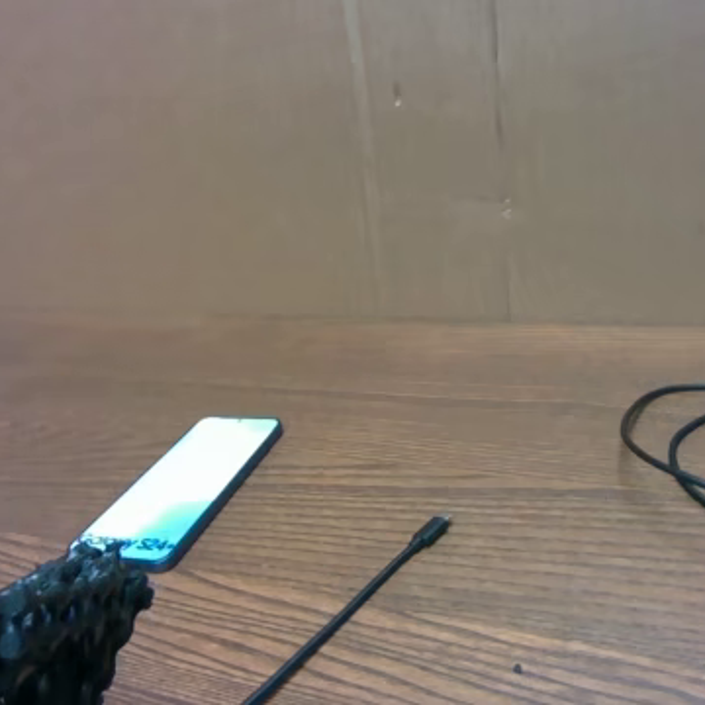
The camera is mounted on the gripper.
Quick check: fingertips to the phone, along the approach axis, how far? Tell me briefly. Something like 24.8 cm.
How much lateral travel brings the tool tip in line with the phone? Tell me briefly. I'd say 18.4 cm left.
